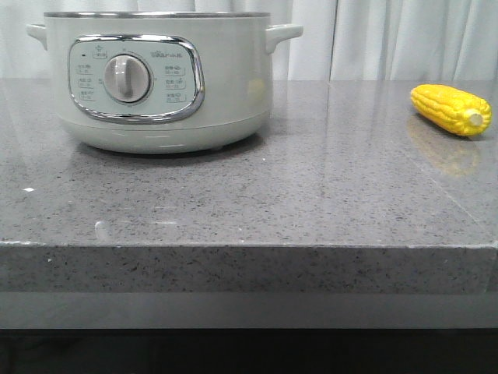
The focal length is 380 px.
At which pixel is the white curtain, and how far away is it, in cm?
(338, 40), 80.0 cm
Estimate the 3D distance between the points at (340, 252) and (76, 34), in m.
0.288
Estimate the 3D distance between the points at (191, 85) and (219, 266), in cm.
16.5
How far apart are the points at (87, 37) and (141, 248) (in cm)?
20.0
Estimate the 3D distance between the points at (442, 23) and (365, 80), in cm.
19.4
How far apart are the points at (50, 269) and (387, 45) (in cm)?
81.2
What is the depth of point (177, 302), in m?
0.293
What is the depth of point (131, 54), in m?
0.322
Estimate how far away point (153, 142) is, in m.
0.354
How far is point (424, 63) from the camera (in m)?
0.814
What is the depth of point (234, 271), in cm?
25.8
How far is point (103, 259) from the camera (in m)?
0.255
